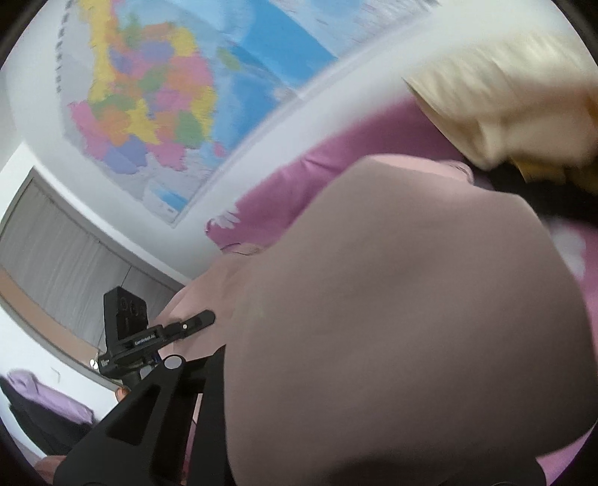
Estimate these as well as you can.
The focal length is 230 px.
What is the depth value of the surface at column 153, row 282, in cm? Use a full sentence.

The surface at column 153, row 282 sits 131.4 centimeters from the camera.

depth from camera for the surface at column 235, row 53
Use cm. Use a full sentence.

The scene depth at the surface at column 235, row 53 is 21.8 centimeters.

What's the camera depth reading for the surface at column 166, row 80, in cm? Use a full sentence.

In camera coordinates, the surface at column 166, row 80 has a depth of 26.3 centimeters.

For the surface at column 194, row 253 and the surface at column 204, row 196, whose distance to the camera is larger? Use a full sentence.

Between the surface at column 194, row 253 and the surface at column 204, row 196, the object deeper in the scene is the surface at column 194, row 253.

how much farther is the surface at column 133, row 156 compared to the surface at column 438, row 185
Use cm. Use a full sentence.

The additional distance from the camera to the surface at column 133, row 156, beyond the surface at column 438, row 185, is 36.7 centimeters.

